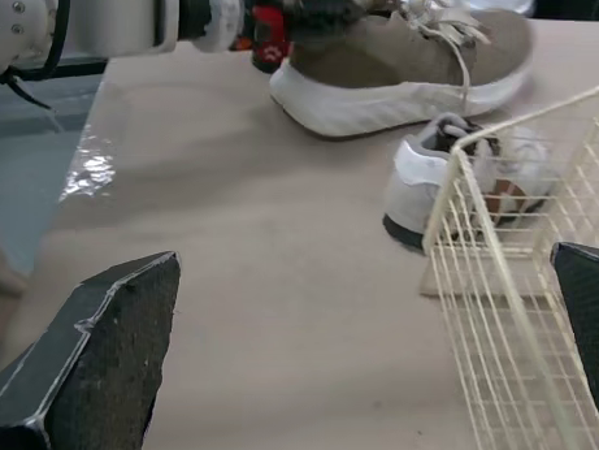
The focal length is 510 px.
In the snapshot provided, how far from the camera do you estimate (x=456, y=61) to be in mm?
398

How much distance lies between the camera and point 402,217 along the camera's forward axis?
32.4 centimetres

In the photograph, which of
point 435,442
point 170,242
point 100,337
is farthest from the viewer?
point 170,242

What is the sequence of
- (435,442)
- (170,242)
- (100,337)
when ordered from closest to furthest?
(100,337), (435,442), (170,242)

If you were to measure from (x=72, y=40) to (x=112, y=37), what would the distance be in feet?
0.079

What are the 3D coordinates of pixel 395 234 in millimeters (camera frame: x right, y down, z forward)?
(63, 6, 332)

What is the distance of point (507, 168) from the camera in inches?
11.83

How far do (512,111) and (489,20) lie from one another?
8.5 centimetres

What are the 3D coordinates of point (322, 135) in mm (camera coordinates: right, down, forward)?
(19, -74, 419)

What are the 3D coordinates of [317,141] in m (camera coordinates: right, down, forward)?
(0.015, -0.069, 0.413)

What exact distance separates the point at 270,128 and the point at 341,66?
0.082 metres

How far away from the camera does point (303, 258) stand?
0.318m

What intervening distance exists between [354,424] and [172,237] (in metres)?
0.163

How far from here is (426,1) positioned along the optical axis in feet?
1.375

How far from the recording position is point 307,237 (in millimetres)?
332

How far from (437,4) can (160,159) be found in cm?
26.6

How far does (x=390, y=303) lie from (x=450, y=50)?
8.80 inches

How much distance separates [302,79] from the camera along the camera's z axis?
393 millimetres

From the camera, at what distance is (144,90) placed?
0.463 m

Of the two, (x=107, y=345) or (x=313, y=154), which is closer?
(x=107, y=345)

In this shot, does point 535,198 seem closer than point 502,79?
Yes

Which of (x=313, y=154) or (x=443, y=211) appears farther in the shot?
(x=313, y=154)

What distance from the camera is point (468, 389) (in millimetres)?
253
